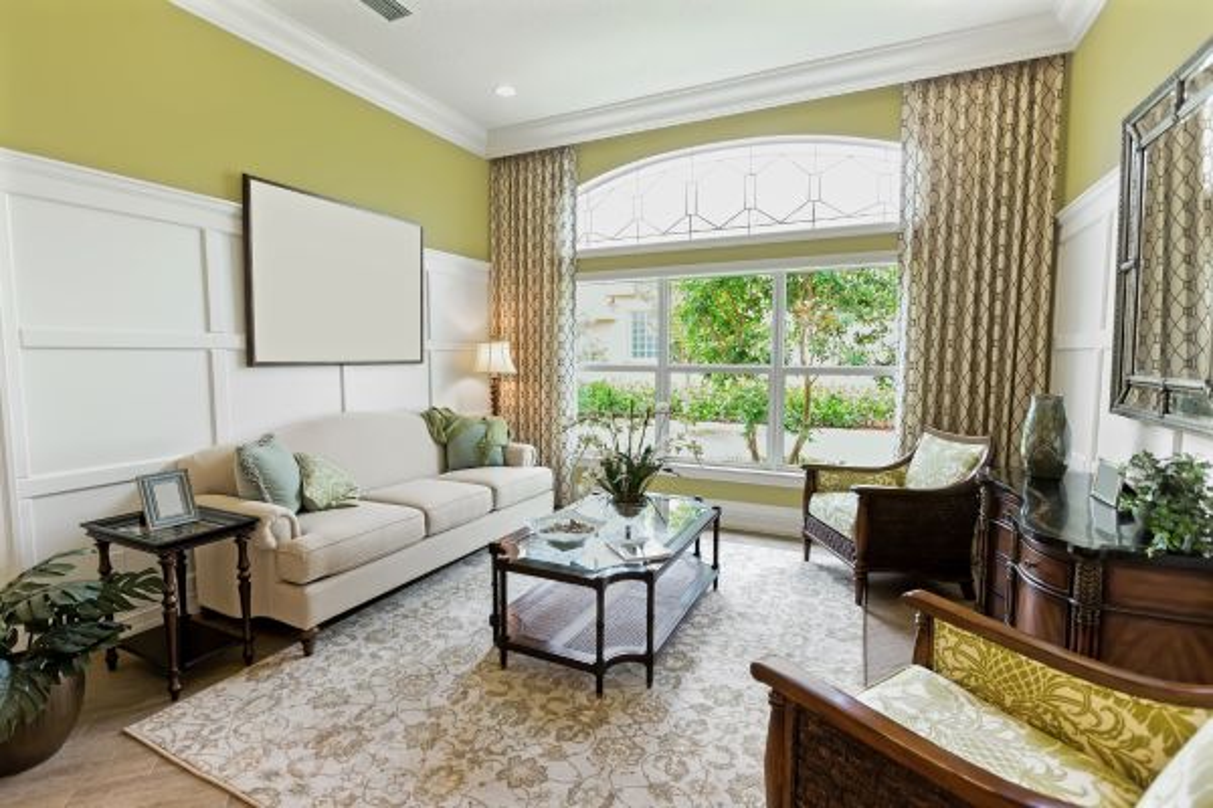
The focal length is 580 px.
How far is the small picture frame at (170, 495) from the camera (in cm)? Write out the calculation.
Edges: (160, 470), (172, 527)
True size ≈ 25.0 cm
Apparent size = √((172 - 160)² + (527 - 470)²) = 58 px
Depth = focal length × true size / apparent size = 580 × 25.0 / 58 = 250.0 cm
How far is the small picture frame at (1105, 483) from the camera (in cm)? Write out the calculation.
Edges: (1107, 459), (1107, 505)
True size ≈ 16.4 cm
Apparent size = 505 - 459 = 46 px
Depth = focal length × true size / apparent size = 580 × 16.4 / 46 = 206.8 cm
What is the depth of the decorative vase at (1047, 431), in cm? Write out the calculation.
Edges: (1047, 393), (1042, 479)
True size ≈ 37.6 cm
Apparent size = √((1047 - 1042)² + (479 - 393)²) = 86 px
Depth = focal length × true size / apparent size = 580 × 37.6 / 86 = 253.6 cm
